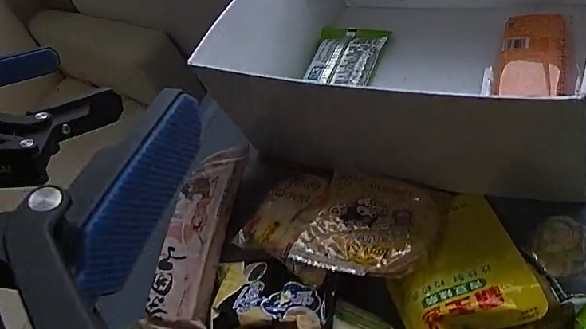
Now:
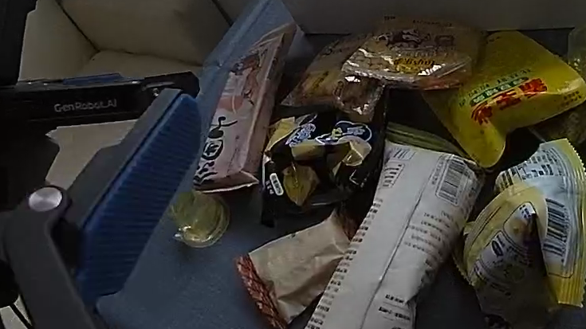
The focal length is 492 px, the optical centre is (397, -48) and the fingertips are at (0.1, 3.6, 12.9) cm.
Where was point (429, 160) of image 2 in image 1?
out of view
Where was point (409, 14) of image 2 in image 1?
[369, 173]
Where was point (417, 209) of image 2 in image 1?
out of view
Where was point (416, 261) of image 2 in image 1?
out of view
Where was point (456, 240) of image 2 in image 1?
out of view
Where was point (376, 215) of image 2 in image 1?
out of view
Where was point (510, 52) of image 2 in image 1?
[472, 237]
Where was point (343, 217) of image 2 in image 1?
out of view
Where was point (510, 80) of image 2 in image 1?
[467, 280]
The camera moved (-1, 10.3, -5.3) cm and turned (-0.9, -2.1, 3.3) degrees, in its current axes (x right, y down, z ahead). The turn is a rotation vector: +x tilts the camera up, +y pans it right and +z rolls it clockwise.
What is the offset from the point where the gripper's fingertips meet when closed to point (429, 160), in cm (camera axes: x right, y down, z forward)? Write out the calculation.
Match in image 1: out of view, so can't triangulate
Depth ≈ 25.6 cm
Right of the camera ≈ 1.7 cm
Down from the camera ≈ 11.6 cm
From the fingertips = (right, down, depth) − fingertips = (1.7, 11.6, 25.6) − (0.1, 3.6, 12.9) = (1.6, 8.0, 12.7) cm
Is that point where the fingertips would close? no
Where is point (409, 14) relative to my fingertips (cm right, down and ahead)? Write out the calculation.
Match in image 1: (369, 173)
Lens distortion: too large to triangulate
Depth ≈ 39.5 cm
Right of the camera = (x − centre x) × depth ÷ focal length = (409 − 397) × 39.5 ÷ 492 = 1.0 cm
Down from the camera = (y − centre y) × depth ÷ focal length = (14 − (-48)) × 39.5 ÷ 492 = 5.0 cm
From the fingertips = (right, down, depth) − fingertips = (1.0, 5.0, 39.5) − (0.1, 3.6, 12.9) = (0.9, 1.4, 26.6) cm
Is that point where the fingertips would close? no
